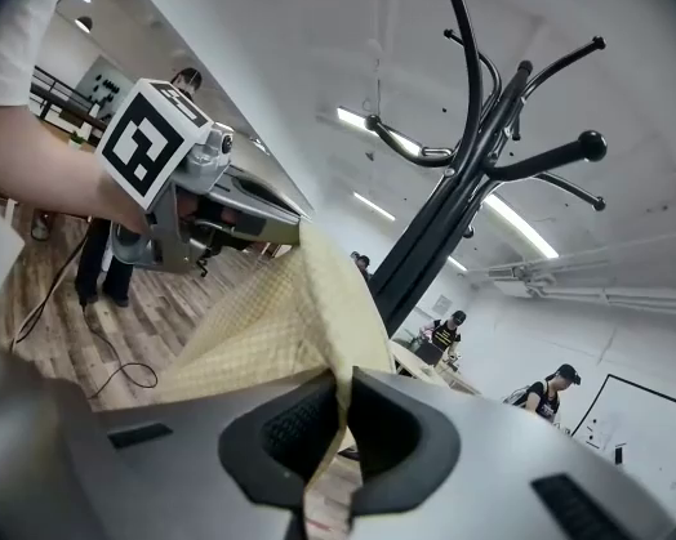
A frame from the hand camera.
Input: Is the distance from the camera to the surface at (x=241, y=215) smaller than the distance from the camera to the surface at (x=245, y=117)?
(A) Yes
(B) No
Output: (A)
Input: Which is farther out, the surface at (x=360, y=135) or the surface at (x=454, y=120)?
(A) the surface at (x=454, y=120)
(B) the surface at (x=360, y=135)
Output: (B)
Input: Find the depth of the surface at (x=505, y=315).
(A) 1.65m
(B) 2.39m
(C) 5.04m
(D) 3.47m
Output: (D)
